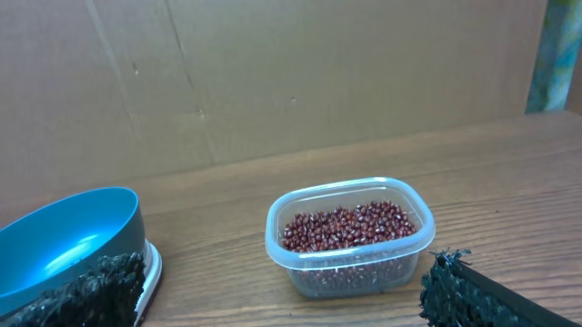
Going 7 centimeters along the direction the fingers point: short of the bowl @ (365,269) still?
yes

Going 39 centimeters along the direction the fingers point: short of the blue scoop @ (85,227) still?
no

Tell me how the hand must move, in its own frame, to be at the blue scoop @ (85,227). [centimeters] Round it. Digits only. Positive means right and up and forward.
[-27, -17, 24]

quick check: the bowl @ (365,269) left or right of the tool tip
right

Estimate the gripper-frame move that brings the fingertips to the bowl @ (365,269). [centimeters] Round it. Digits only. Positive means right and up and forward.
[7, -13, 13]

